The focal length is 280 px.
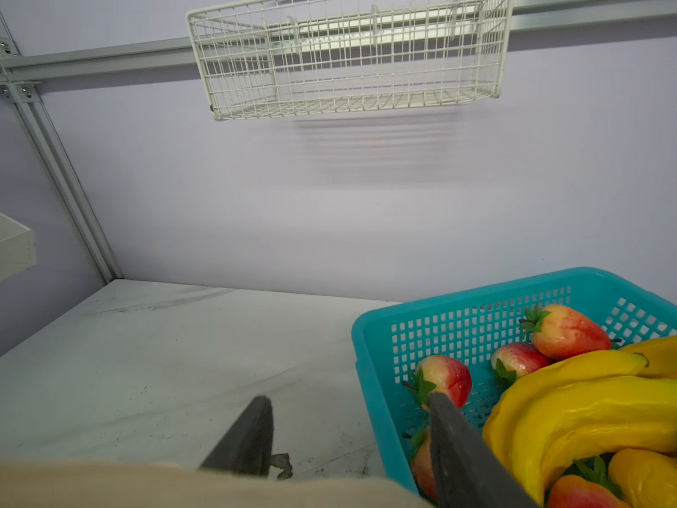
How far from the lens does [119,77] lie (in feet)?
1.544

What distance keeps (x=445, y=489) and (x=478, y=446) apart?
24mm

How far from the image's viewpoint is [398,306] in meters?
0.341

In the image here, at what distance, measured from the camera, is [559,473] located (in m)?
0.259

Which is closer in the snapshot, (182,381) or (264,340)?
(182,381)

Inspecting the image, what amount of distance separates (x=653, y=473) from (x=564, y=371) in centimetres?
8.4

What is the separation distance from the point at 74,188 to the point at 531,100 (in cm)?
81.8

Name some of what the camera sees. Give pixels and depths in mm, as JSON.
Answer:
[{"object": "teal basket", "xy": [386, 335], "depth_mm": 337}, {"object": "fake fruits", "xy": [606, 409], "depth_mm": 240}]

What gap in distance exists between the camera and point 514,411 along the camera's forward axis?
279 mm

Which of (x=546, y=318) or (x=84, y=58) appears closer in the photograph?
(x=546, y=318)

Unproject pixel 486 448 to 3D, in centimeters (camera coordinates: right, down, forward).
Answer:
(3.6, 4.4, 6.8)

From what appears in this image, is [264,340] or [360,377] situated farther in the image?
[264,340]

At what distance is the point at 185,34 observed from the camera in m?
0.410

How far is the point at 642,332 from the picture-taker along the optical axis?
320mm

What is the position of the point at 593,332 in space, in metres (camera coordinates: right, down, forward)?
(0.286, 0.082, 0.311)

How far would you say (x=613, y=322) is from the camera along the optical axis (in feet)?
1.134

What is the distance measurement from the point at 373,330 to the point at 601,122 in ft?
1.219

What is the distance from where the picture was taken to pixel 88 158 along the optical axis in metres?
0.563
